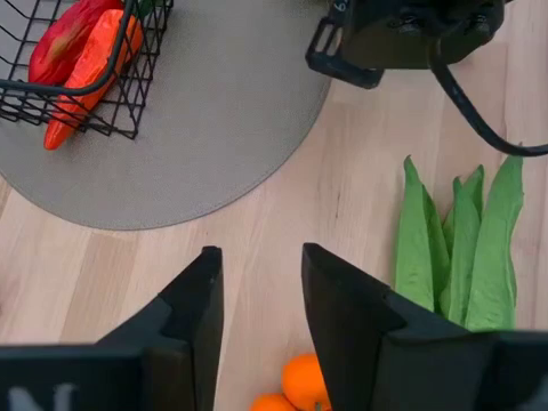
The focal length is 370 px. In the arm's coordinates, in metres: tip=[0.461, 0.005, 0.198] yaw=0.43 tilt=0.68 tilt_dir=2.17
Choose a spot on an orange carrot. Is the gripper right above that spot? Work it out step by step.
Orange carrot: at (90, 67)
Going straight down, the gripper lands at: (269, 302)
Gap right in the image ≈ -0.155 m
Gap up in the image ≈ 0.202 m
Image right, in the arm's axes = (cos(yaw), sin(yaw)) = (cos(0.43), sin(0.43)) = (0.909, 0.417)
Image up, in the arm's axes = (-sin(yaw), cos(yaw)) = (-0.417, 0.909)
Move = gap right * image right + gap up * image up = -0.155 * (0.909, 0.417) + 0.202 * (-0.417, 0.909) = (-0.225, 0.119) m
New position = tip + move = (0.461, 0.005) + (-0.225, 0.119) = (0.236, 0.124) m
Distance to move = sqrt((-0.225)^2 + 0.119^2) = 0.255 m
Lined up (within 0.02 m)? 0.255 >= 0.02, so no
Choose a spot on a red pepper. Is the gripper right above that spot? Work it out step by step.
Red pepper: at (57, 51)
Going straight down, the gripper lands at: (269, 302)
Gap right in the image ≈ -0.192 m
Gap up in the image ≈ 0.226 m
Image right, in the arm's axes = (cos(yaw), sin(yaw)) = (cos(0.43), sin(0.43)) = (0.909, 0.417)
Image up, in the arm's axes = (-sin(yaw), cos(yaw)) = (-0.417, 0.909)
Move = gap right * image right + gap up * image up = -0.192 * (0.909, 0.417) + 0.226 * (-0.417, 0.909) = (-0.269, 0.125) m
New position = tip + move = (0.461, 0.005) + (-0.269, 0.125) = (0.192, 0.130) m
Distance to move = sqrt((-0.269)^2 + 0.125^2) = 0.297 m
Lined up (within 0.02 m)? 0.297 >= 0.02, so no
